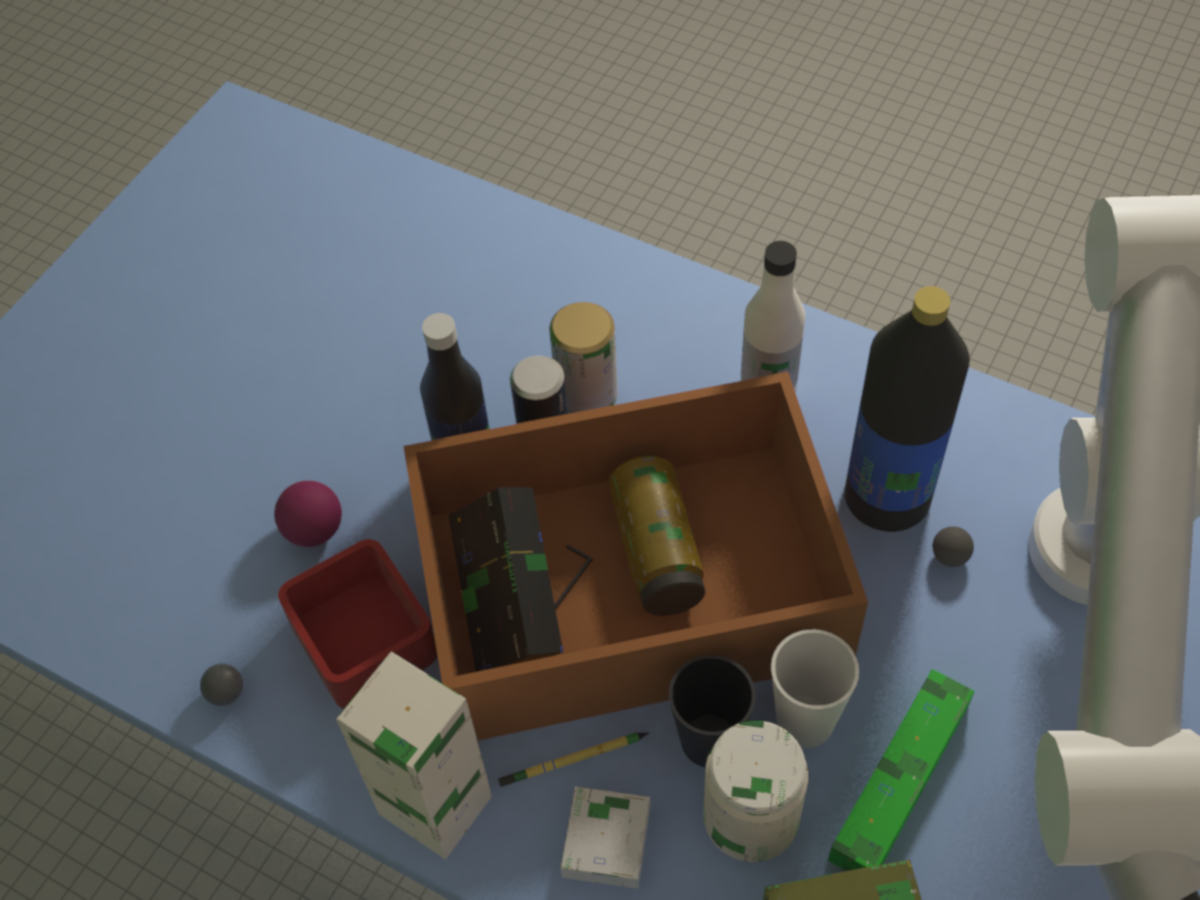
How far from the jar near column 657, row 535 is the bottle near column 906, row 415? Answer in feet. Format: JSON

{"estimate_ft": 0.9}

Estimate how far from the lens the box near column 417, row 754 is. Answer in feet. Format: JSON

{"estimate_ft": 3.9}

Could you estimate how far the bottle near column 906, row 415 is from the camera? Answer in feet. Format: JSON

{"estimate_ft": 4.4}

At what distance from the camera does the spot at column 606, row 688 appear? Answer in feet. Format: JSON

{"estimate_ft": 4.5}

